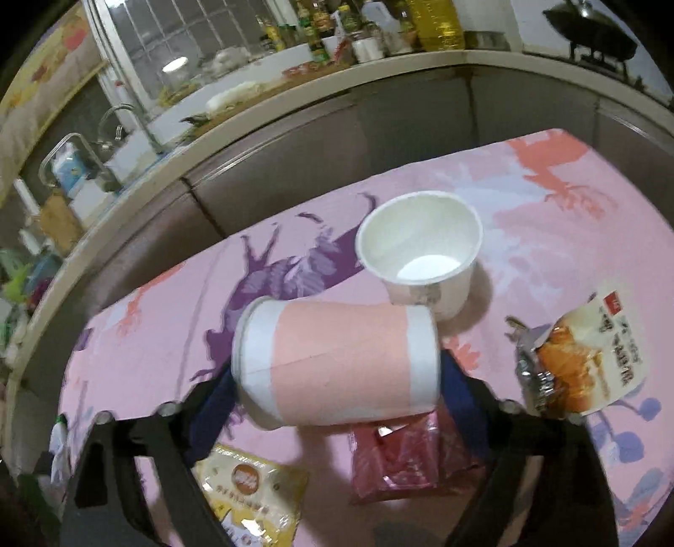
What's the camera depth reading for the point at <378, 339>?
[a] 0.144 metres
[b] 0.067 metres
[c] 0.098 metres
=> c
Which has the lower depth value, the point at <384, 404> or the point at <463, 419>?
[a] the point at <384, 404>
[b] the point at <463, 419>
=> b
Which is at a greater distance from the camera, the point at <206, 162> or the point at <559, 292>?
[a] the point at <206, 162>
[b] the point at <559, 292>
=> a
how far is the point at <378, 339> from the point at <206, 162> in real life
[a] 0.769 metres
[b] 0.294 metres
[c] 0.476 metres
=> c
